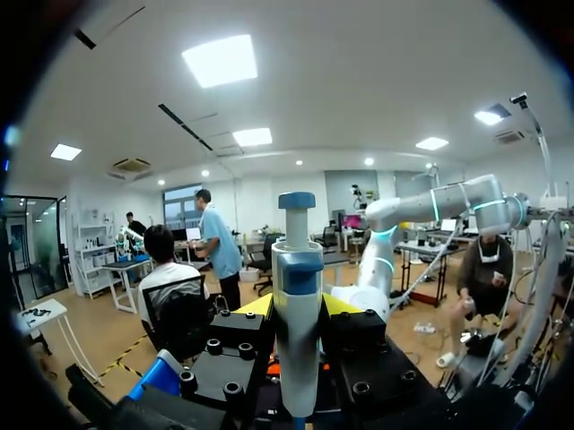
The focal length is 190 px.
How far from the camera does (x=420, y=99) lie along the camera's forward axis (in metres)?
1.720

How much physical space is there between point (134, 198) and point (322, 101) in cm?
527.4

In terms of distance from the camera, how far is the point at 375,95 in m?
1.831

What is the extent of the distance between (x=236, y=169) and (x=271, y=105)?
268.3 cm

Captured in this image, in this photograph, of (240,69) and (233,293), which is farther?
(233,293)

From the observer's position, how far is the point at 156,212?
16.438ft

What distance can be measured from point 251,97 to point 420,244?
283.2cm

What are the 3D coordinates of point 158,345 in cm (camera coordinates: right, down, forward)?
(-85.9, 75.8, 76.5)

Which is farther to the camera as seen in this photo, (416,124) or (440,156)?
(440,156)

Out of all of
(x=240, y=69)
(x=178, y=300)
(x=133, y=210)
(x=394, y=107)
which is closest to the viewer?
(x=178, y=300)

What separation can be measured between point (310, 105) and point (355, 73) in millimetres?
813

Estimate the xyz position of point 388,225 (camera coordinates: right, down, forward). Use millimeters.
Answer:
(296, 4, 560)

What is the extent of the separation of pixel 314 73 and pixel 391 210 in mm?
1766

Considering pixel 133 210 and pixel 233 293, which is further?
pixel 133 210

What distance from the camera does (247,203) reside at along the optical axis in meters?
5.123

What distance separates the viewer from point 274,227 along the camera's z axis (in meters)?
5.170

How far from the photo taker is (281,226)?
5179 millimetres

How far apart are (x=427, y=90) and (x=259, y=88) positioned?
6.638ft

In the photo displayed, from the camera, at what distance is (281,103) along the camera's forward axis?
2042mm

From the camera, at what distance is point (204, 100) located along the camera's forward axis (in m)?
1.655

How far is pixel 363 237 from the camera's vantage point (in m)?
4.297

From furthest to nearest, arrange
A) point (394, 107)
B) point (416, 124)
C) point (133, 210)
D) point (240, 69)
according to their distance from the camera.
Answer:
point (133, 210)
point (416, 124)
point (394, 107)
point (240, 69)

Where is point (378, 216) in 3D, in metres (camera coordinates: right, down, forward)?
(0.262, -0.024, 0.571)
